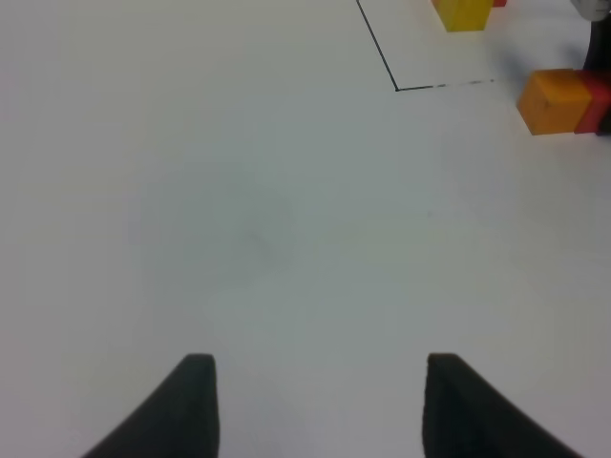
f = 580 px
> How far forward until the jaws are level with the orange block @ x=555, y=102? (Unit: cm)
39.4
> Sideways, where's the orange block @ x=555, y=102 compared to the fingertips? (Unit: cm) Count left as positive.
-20.5
